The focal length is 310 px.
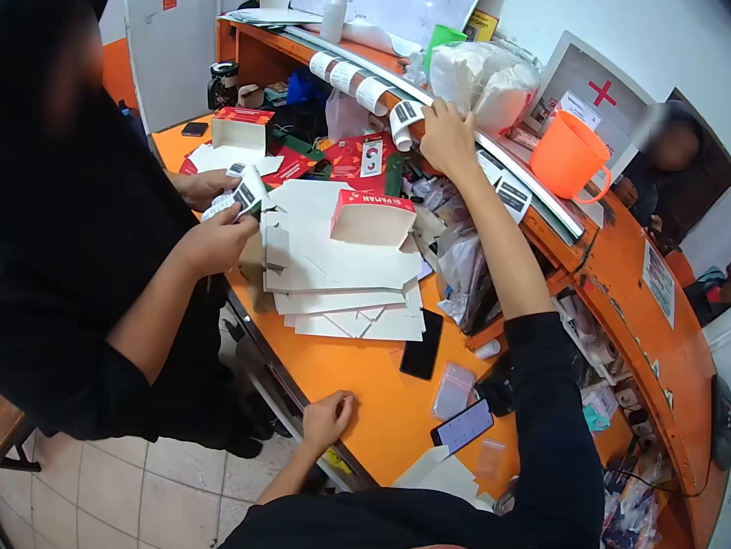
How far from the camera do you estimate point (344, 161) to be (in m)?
0.917

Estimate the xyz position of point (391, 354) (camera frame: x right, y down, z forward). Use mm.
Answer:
(57, 174, 653)

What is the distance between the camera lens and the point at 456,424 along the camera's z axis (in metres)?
0.588

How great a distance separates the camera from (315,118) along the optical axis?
101.5 centimetres

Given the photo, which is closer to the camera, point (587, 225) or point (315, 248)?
point (587, 225)

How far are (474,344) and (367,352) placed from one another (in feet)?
0.907

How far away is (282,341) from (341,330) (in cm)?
12.7

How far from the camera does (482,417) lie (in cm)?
61.2

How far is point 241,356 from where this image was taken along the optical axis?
941mm

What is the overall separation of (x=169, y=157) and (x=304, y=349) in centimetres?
80.3

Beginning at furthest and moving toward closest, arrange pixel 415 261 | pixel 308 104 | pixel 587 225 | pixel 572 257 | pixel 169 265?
1. pixel 308 104
2. pixel 415 261
3. pixel 587 225
4. pixel 572 257
5. pixel 169 265

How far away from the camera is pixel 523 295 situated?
31.5cm

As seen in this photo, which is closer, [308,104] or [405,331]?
[405,331]

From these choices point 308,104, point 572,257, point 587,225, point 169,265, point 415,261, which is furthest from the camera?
point 308,104

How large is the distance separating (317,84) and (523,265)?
1076 mm

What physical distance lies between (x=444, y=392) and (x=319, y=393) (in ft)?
0.907

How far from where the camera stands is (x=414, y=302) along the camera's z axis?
71.0 cm

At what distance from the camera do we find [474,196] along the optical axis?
0.371 m

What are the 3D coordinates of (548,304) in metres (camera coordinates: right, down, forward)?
(0.214, 0.033, 0.308)

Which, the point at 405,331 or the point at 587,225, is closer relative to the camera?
the point at 587,225

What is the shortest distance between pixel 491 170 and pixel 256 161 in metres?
0.658

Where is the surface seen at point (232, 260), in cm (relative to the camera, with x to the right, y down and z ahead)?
(-19.1, -2.1, 41.0)

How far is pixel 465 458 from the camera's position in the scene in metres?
0.555
